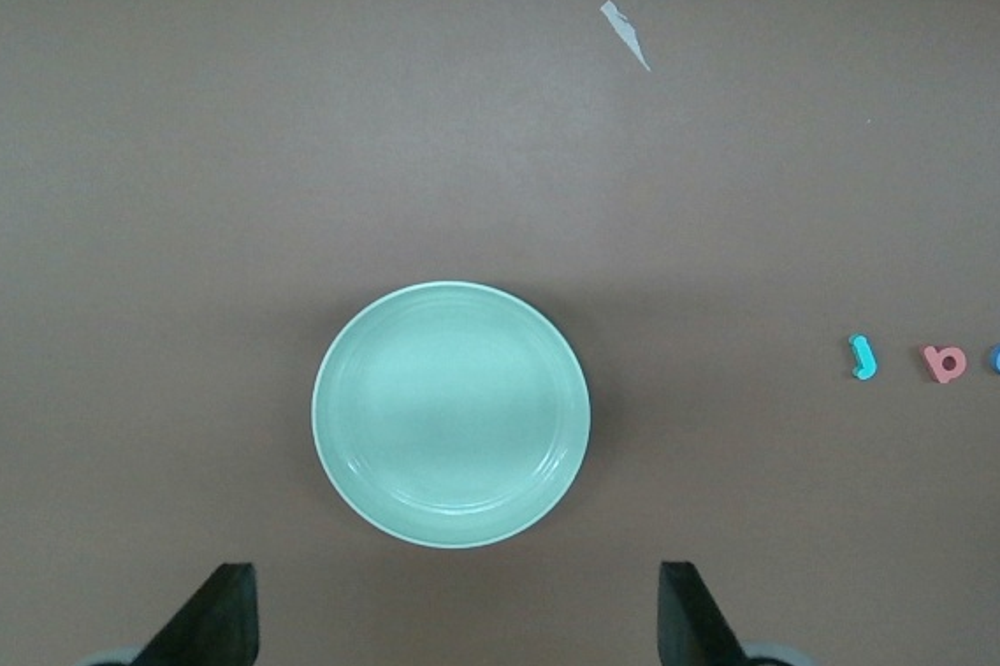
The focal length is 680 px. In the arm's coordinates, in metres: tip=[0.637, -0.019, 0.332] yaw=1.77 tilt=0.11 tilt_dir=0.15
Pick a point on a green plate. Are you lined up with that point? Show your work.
Green plate: pixel (452, 408)
Going straight down, the gripper lands at: (490, 316)
Error right in the picture ~ -0.030 m
Error up in the picture ~ -0.069 m
Picture right, in the arm's axes = (cos(yaw), sin(yaw)) = (cos(1.77), sin(1.77)) = (-0.198, 0.980)
Picture up, in the arm's axes = (-sin(yaw), cos(yaw)) = (-0.980, -0.198)
Move = error right * picture right + error up * picture up = -0.030 * (-0.198, 0.980) + (-0.069) * (-0.980, -0.198) = (0.074, -0.016) m
Target = tip + move = (0.637, -0.019) + (0.074, -0.016) = (0.711, -0.035) m
Length of the move = sqrt(0.074**2 + (-0.016)**2) = 0.076 m
Lined up (within 0.02 m)? 0.076 >= 0.02, so no
